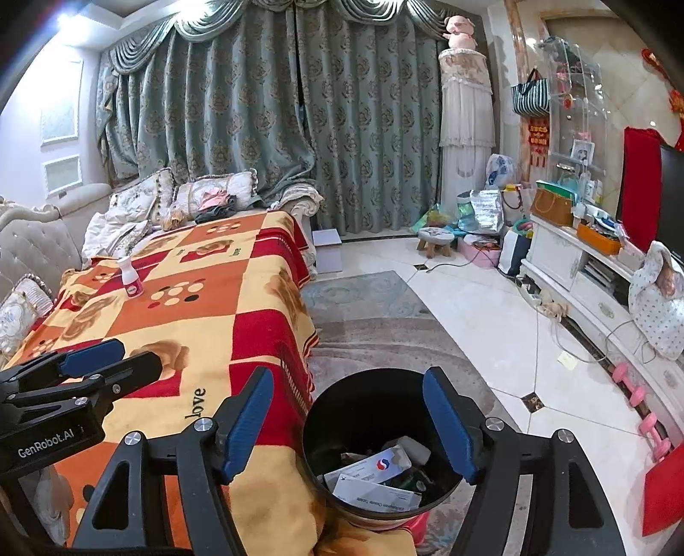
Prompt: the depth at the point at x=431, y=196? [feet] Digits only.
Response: 7.3

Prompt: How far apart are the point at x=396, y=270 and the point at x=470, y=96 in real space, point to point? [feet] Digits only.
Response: 5.3

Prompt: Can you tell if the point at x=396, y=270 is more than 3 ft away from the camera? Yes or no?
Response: yes

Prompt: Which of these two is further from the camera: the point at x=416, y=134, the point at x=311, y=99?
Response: point at x=416, y=134

